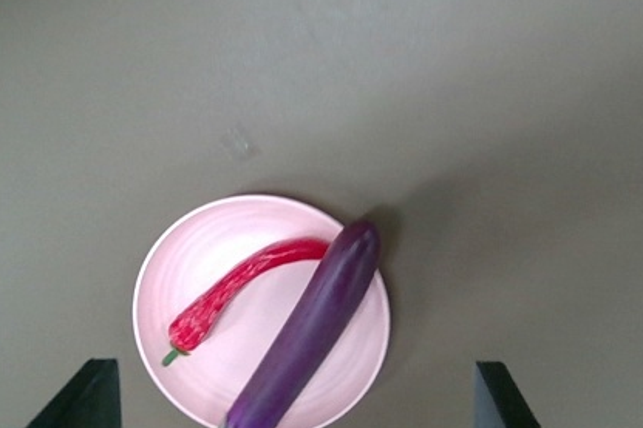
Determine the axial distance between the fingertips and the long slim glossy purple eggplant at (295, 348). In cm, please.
Around 25.7cm.
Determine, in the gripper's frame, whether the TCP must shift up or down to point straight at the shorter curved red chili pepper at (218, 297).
Down.
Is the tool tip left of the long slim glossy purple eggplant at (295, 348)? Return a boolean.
False
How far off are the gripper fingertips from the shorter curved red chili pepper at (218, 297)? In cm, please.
Around 31.2cm.
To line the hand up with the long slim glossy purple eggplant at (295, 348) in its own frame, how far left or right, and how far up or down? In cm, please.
2.0cm left, 10.5cm down.
